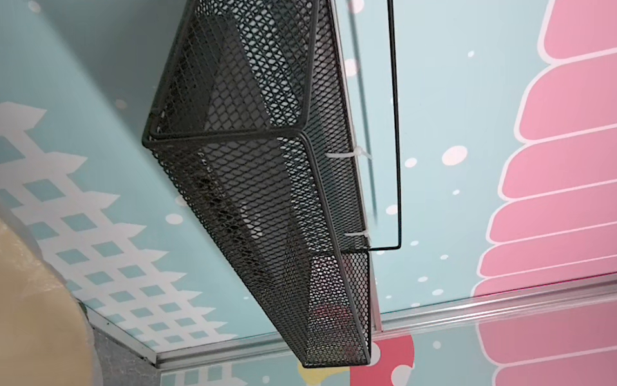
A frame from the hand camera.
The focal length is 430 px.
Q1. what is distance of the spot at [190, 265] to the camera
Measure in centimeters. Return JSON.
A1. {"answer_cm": 64.3}

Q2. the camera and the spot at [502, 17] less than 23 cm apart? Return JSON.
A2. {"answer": false}

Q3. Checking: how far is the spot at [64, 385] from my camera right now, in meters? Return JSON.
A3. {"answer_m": 0.223}

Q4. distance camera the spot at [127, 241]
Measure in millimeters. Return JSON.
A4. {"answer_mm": 586}

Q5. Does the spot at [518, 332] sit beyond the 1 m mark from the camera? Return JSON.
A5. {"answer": false}

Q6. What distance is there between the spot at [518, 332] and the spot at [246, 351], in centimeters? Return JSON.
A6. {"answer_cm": 53.0}

